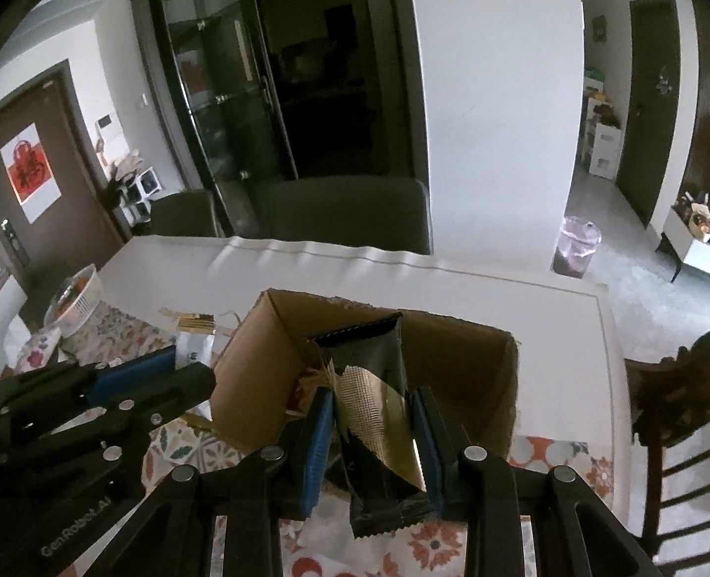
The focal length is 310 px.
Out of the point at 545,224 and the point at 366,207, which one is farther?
the point at 545,224

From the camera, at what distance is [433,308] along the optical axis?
0.441 metres

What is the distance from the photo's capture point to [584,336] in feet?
1.130

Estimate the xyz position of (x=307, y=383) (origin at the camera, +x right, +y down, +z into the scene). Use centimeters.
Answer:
(-5.4, 10.5, 32.8)

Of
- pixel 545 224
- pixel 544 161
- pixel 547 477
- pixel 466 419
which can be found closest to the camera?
pixel 547 477

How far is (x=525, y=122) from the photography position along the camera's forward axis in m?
0.868

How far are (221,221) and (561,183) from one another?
1.940 m

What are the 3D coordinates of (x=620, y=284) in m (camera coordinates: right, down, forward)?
(1.528, -0.066, 1.278)

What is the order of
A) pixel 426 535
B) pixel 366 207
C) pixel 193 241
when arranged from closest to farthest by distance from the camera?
pixel 426 535 < pixel 366 207 < pixel 193 241

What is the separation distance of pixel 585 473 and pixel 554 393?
11.2cm

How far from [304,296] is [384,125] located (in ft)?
4.166

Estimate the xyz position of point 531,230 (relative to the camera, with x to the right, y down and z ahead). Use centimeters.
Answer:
(76.0, -26.8, 116.0)

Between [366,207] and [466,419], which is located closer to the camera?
[466,419]

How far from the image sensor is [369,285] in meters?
0.499

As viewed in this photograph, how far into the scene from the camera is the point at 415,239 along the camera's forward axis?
1.825ft

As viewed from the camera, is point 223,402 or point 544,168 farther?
point 544,168

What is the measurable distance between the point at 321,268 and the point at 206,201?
0.427 metres

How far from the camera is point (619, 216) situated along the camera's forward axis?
5.754 ft

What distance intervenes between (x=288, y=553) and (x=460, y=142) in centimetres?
125.6

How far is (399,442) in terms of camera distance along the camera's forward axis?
0.330 ft

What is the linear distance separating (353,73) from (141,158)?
156.1cm

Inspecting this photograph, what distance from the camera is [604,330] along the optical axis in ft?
1.121

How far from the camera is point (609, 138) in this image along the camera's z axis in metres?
1.943
